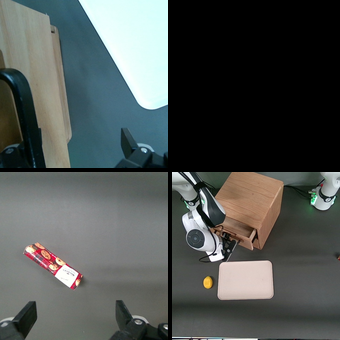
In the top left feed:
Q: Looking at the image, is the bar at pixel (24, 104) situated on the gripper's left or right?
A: For the bar at pixel (24, 104), it's left.
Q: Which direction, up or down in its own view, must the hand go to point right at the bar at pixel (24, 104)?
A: The answer is up.
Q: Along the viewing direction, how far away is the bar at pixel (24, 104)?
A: Roughly 101 mm.
